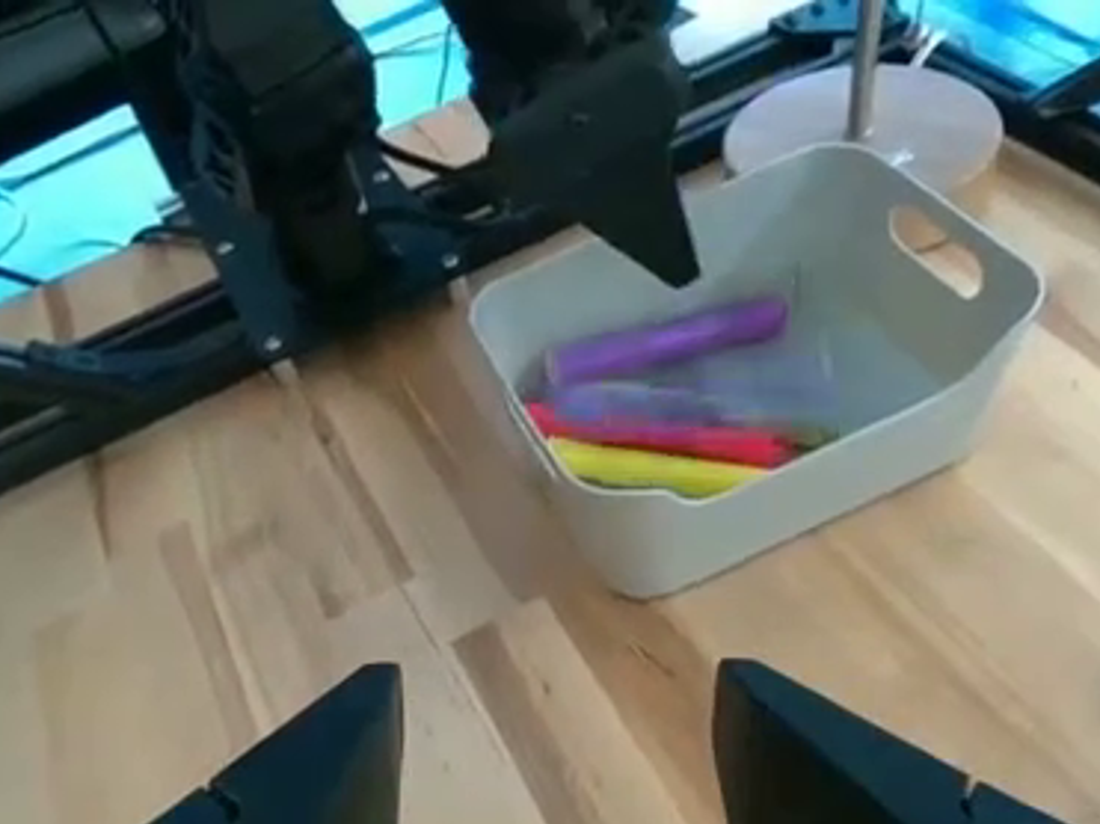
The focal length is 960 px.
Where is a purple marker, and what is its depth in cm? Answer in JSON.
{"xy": [739, 324], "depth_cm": 45.5}
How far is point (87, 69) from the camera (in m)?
0.706
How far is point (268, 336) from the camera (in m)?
0.514
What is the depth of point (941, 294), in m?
0.404
